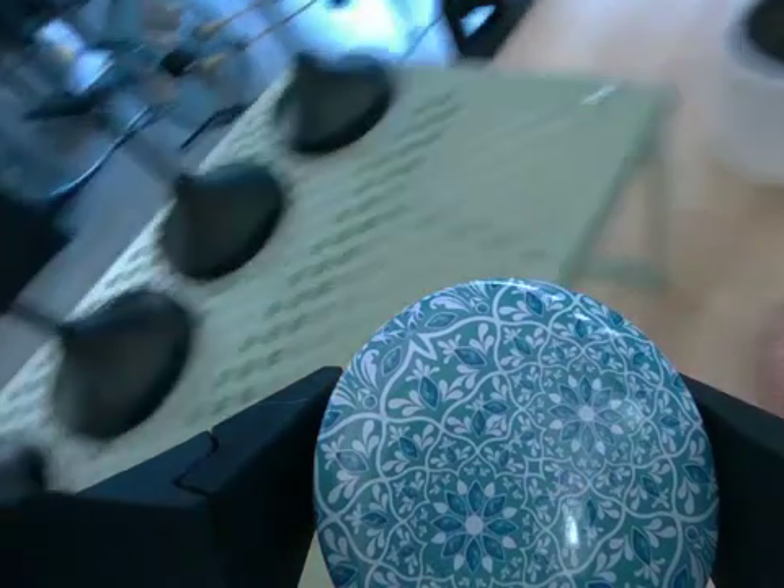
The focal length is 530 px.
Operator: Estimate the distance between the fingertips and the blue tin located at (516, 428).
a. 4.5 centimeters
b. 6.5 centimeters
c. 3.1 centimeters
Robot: c. 3.1 centimeters
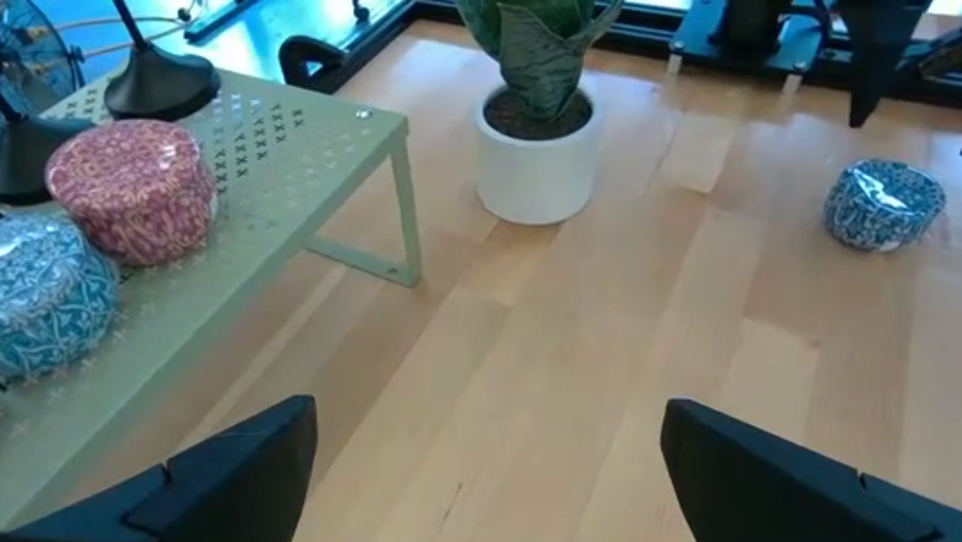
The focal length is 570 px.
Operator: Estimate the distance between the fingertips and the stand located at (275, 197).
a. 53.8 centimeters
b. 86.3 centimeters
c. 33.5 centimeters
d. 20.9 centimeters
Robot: d. 20.9 centimeters
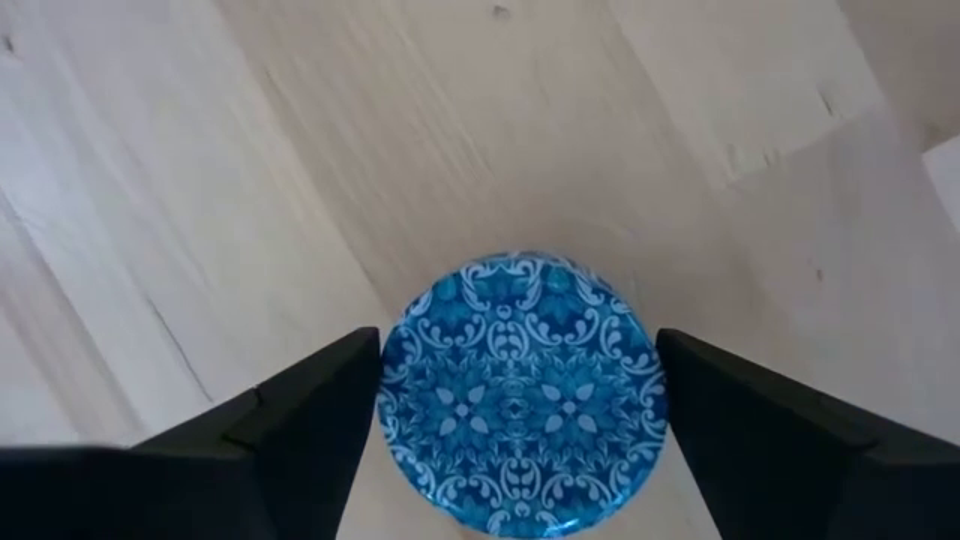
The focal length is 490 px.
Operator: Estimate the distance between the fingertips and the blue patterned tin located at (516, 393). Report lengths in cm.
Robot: 1.2 centimeters.
